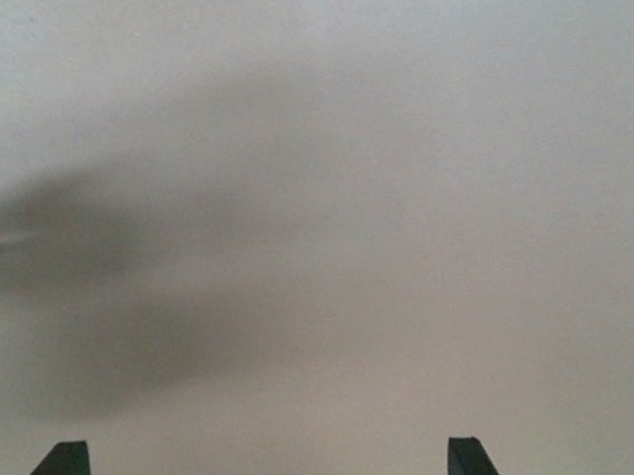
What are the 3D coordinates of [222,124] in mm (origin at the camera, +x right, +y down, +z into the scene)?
(-83, -99, 527)

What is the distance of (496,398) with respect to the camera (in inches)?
24.41

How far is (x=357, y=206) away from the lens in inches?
21.63

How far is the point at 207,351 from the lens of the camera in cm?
61.5

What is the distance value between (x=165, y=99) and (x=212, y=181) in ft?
0.269

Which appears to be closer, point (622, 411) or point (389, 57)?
point (389, 57)

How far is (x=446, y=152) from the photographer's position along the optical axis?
0.527 metres

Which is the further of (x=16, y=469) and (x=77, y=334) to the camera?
(x=16, y=469)

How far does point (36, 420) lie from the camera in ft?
2.154

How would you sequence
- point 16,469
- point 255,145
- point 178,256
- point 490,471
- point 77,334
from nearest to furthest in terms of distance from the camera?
point 490,471 < point 255,145 < point 178,256 < point 77,334 < point 16,469

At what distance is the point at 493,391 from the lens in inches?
24.29

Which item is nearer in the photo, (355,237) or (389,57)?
(389,57)

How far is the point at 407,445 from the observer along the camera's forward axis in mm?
647

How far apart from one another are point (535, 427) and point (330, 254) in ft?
0.940

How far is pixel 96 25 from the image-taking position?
500mm

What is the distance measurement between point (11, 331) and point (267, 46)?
39.0 cm

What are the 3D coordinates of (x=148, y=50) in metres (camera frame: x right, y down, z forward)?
(-0.142, -0.157, 0.506)

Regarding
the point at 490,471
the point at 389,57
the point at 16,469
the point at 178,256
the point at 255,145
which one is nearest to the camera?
the point at 490,471

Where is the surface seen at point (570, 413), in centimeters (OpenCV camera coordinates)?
(25.9, 17.9, 62.3)

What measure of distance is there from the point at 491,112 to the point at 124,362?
43.3 centimetres

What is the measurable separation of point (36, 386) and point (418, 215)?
1.433 ft

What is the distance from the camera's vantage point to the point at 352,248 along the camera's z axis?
565 millimetres

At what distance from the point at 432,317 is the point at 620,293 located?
176 millimetres
